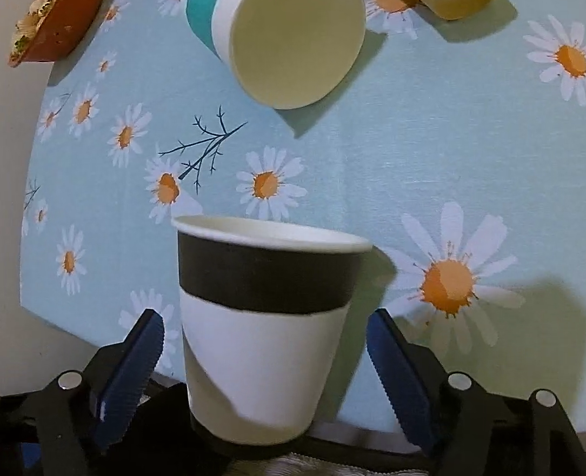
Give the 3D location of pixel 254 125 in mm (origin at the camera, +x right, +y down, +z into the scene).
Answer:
(-21, -63, 178)

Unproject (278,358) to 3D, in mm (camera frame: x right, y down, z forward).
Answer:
(-4, 39, 102)

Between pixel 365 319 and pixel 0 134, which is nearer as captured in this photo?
pixel 365 319

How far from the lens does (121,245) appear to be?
0.730 feet

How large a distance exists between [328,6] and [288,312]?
0.124m

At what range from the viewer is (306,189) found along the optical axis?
0.162 meters

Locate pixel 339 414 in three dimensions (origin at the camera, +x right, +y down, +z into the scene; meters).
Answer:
(0.024, 0.085, 0.144)

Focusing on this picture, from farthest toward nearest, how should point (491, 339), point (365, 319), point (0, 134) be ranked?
point (0, 134), point (365, 319), point (491, 339)

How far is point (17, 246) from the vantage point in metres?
0.513

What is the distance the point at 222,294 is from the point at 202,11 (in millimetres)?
130

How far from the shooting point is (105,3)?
29.8 cm

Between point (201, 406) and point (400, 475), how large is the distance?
39.2cm

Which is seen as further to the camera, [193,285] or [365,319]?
[365,319]

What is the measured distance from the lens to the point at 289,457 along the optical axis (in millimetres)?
410

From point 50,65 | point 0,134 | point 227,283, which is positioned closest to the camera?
point 227,283

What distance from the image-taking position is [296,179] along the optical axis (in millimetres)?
164

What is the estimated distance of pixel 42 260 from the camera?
292mm

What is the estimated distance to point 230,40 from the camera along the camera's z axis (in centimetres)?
10.8

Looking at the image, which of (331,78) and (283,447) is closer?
(283,447)

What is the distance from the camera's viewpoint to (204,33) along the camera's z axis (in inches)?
5.33

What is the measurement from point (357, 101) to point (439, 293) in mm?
97

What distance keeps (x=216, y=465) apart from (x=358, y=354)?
1.117 feet

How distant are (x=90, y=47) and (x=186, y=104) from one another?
0.231m
